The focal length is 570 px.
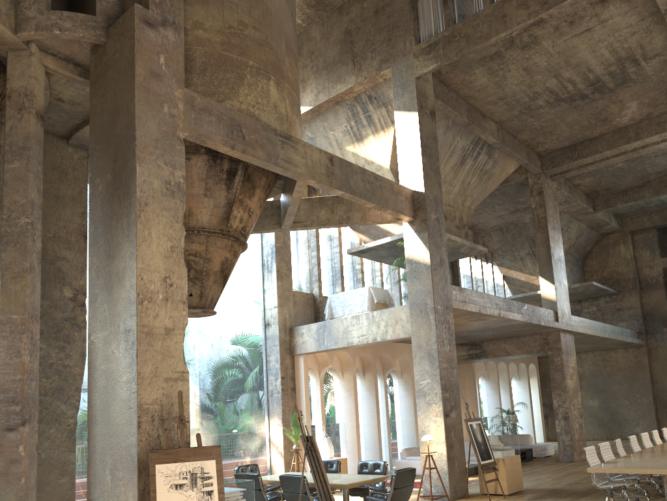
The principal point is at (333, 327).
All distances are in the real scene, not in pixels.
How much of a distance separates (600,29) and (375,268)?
870cm

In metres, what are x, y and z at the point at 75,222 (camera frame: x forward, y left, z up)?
(9.22, 4.16, 1.70)

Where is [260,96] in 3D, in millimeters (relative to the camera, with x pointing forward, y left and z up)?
(9131, 1169, 3681)

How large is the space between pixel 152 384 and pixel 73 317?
12.7 feet

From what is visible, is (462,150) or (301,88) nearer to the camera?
(301,88)

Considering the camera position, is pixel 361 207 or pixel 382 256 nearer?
pixel 361 207

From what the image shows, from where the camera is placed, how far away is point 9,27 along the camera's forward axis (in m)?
6.60

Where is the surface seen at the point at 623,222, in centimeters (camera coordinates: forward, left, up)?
(2471, -1250, 454)

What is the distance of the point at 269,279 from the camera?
1492 cm

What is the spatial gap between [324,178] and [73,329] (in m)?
4.80

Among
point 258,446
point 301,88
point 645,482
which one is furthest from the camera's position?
point 258,446

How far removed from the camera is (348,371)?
52.9 ft

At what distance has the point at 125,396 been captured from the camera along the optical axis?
5.96m

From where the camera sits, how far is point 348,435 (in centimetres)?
1595

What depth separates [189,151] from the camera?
9.00 meters

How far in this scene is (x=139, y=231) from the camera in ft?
20.0

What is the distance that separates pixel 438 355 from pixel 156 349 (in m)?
6.67

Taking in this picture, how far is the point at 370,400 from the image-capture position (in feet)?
55.0

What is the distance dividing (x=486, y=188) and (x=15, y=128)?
45.7 feet

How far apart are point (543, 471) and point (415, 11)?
37.7 feet

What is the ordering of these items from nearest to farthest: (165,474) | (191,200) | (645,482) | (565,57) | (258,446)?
1. (165,474)
2. (191,200)
3. (645,482)
4. (565,57)
5. (258,446)

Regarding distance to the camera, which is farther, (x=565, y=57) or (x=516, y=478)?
(x=565, y=57)

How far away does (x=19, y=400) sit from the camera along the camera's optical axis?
20.7 ft
